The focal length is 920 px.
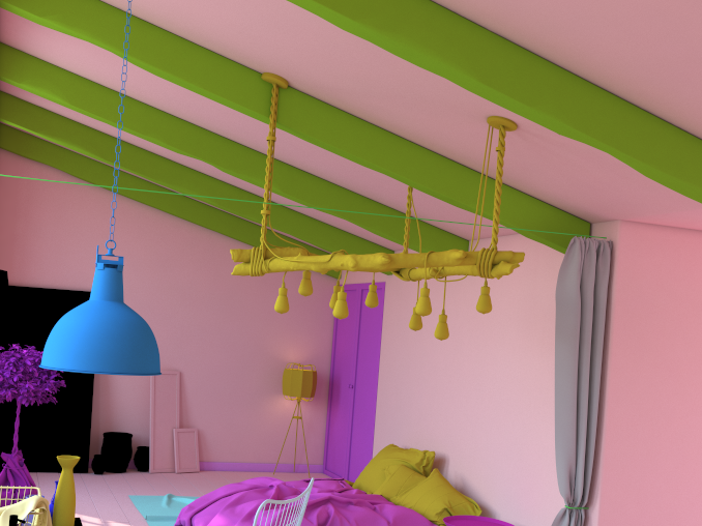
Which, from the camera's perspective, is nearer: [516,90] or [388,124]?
[516,90]

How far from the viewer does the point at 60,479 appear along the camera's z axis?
4.56 meters

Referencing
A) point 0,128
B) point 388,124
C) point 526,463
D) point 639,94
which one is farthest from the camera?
point 0,128

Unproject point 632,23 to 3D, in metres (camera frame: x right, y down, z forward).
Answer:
(1.24, -1.05, 4.19)

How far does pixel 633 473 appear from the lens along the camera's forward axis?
692 cm

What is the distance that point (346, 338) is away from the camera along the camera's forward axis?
1207cm

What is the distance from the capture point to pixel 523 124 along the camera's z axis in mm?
5745

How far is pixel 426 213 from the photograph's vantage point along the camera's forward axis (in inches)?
340

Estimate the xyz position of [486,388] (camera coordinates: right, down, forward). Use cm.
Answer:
(125, 117, 852)

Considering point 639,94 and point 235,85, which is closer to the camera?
point 639,94

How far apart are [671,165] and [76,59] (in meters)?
4.74

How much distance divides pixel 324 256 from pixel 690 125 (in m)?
2.28

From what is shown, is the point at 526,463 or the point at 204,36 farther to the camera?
the point at 526,463

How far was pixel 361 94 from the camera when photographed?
6135 millimetres

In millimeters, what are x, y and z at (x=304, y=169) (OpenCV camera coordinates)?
(-425, -856, 8485)

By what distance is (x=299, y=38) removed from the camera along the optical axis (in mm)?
5554

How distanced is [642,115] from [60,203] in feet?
26.7

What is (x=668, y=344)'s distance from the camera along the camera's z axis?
7.08 m

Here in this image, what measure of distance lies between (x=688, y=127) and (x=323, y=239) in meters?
5.89

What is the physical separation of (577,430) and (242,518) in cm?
285

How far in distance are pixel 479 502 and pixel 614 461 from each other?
1872mm

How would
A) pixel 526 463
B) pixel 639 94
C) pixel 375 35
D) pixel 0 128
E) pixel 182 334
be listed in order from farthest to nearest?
pixel 182 334, pixel 0 128, pixel 526 463, pixel 639 94, pixel 375 35

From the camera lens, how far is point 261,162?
8403 mm
